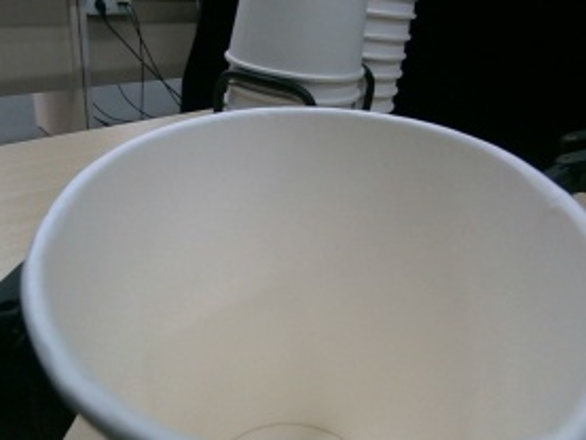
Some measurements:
**Please compare the surface at (125, 92) and the surface at (30, 39) and say which is nearer to the camera.
A) the surface at (30, 39)
B) the surface at (125, 92)**
A)

**How much distance separates the camera from the surface at (115, 113)?
A) 6.9 feet
B) 12.6 feet**
A)

**Which lies at a shorter distance from the camera: the surface at (286, 259) or the surface at (62, 102)?
A) the surface at (286, 259)
B) the surface at (62, 102)**
A)

**Using depth, how far is the surface at (115, 113) from the surface at (62, 102)?
A) 0.6 feet
B) 1.0 feet**
B)

